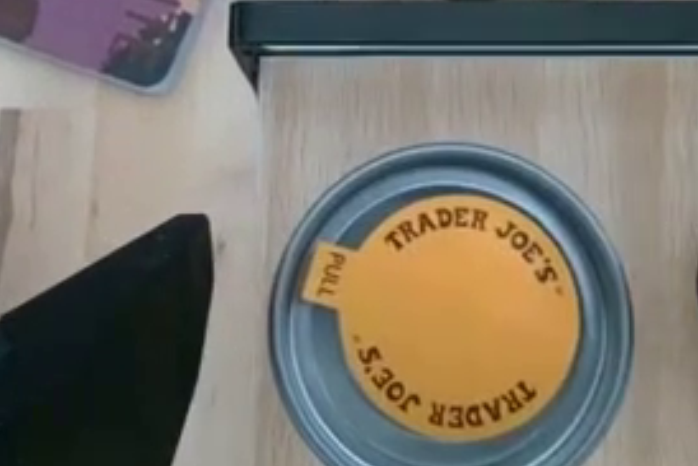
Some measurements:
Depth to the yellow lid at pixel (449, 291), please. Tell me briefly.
Somewhere near 4.3 inches.
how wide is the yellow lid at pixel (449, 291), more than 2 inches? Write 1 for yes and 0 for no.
0
